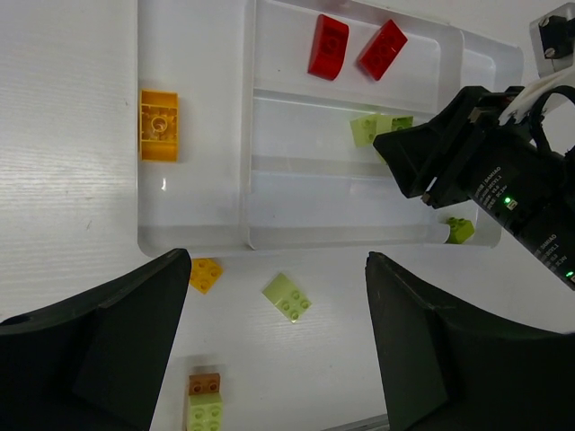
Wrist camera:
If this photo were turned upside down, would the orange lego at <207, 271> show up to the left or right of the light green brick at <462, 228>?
Right.

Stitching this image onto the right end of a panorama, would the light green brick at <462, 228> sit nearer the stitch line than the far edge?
No.

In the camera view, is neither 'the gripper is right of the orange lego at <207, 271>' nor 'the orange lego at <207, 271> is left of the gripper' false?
Yes.

